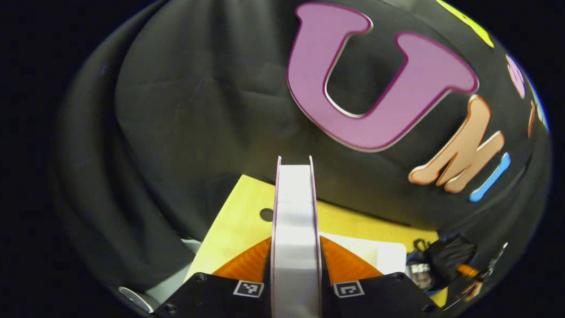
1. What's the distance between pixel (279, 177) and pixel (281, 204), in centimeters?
3.2
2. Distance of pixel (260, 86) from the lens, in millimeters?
284
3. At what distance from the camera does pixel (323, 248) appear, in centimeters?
10.1
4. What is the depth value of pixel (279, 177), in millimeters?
152
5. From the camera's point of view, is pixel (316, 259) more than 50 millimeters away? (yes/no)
Yes.
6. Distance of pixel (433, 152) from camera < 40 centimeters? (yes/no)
Yes.
